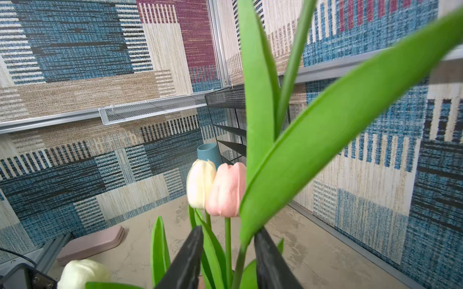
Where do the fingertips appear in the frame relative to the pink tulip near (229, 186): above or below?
below
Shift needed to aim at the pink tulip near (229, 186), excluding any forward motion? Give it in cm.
right by 0.2 and up by 0.2
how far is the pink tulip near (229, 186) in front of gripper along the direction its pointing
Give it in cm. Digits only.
3.8
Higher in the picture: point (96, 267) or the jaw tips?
the jaw tips
